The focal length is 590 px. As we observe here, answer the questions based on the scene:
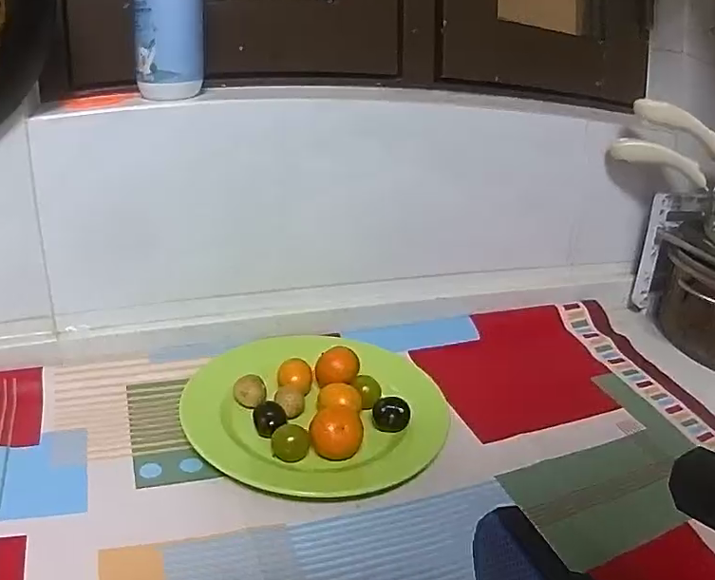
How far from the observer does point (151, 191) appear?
1.588 ft

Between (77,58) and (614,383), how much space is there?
62.6cm

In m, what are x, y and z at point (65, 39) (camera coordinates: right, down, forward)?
(-0.255, -0.241, 0.456)

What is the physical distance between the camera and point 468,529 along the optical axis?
1.249 ft

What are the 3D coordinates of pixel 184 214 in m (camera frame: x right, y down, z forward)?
(-0.153, -0.070, 0.504)

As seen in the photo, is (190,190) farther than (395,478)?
Yes

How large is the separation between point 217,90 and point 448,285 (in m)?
0.317

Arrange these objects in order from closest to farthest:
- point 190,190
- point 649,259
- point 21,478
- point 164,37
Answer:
point 21,478
point 164,37
point 190,190
point 649,259

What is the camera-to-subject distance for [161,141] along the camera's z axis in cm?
47.1

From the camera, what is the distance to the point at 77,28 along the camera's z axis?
0.459 metres

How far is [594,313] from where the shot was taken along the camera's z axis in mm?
695

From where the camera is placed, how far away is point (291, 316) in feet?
1.870

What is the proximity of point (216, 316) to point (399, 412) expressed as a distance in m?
0.204

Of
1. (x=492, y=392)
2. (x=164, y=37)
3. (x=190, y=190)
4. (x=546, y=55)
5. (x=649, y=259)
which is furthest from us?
(x=649, y=259)

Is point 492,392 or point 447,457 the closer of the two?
point 447,457

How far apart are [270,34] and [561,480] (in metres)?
0.481

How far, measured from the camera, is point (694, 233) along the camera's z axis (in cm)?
66.6

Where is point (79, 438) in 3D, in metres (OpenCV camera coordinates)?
(-0.224, 0.120, 0.424)

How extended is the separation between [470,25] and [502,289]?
30.1cm

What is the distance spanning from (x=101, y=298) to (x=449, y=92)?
427mm

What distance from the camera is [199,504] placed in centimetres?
37.6

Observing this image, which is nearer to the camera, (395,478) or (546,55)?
(395,478)

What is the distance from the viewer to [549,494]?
419mm
